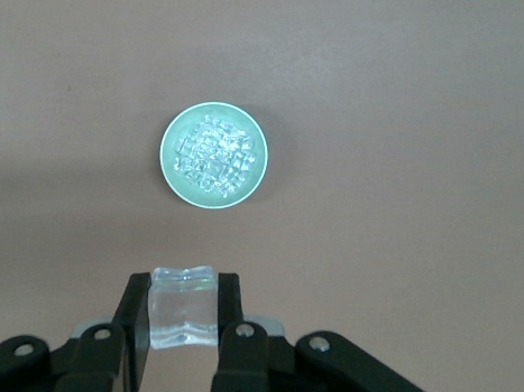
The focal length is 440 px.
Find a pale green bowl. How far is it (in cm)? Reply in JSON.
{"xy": [185, 188], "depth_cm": 56.6}
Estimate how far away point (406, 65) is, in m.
0.580
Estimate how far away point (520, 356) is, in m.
0.610
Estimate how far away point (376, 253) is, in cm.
60.2
